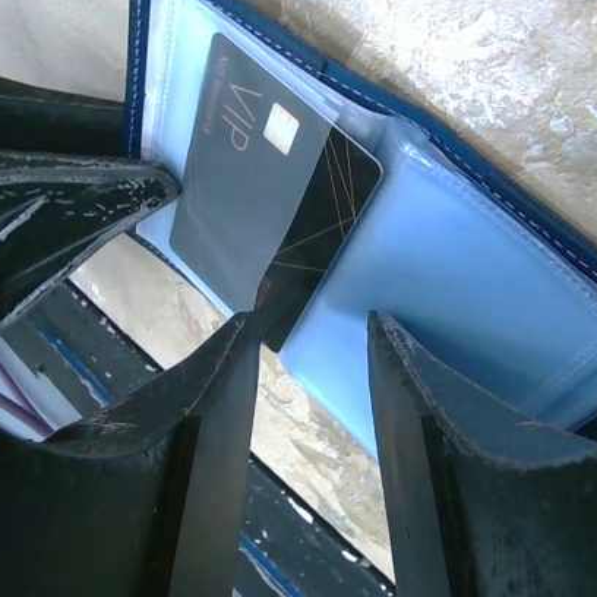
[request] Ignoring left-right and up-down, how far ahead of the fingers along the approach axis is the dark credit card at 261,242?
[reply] 2.4 centimeters
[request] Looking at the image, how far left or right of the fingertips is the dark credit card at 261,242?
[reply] left by 1.4 centimeters
